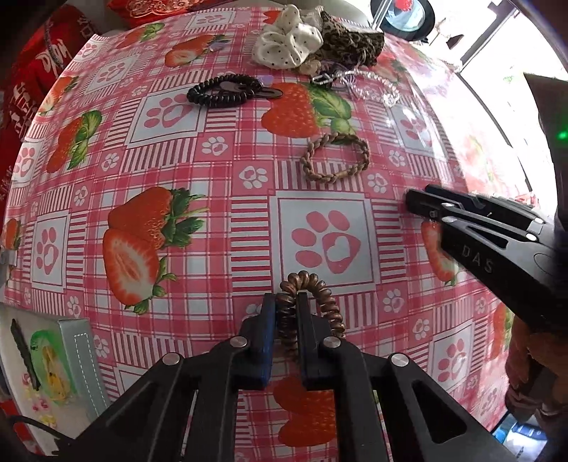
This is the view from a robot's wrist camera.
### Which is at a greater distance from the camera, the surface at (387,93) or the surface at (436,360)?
The surface at (387,93)

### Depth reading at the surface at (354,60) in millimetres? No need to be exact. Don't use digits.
One hundred seventy-three millimetres

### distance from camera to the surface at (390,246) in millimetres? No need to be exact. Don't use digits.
One hundred fifty-three millimetres

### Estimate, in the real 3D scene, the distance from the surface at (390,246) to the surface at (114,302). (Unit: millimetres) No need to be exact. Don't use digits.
Two hundred eight millimetres

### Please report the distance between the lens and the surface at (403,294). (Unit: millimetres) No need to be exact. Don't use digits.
One hundred forty-eight millimetres

